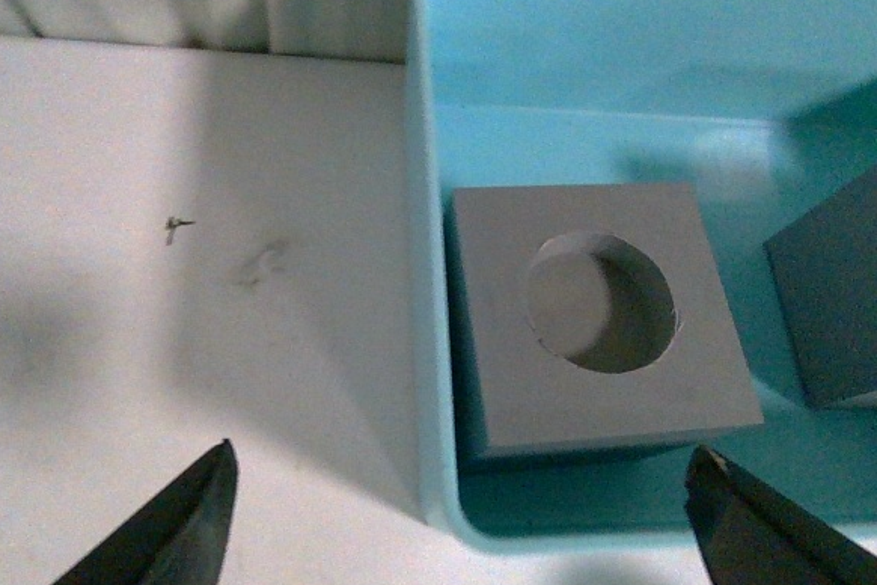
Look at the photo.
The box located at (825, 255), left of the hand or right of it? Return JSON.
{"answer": "right"}
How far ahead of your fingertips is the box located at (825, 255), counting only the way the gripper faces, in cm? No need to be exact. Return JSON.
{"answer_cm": 17}
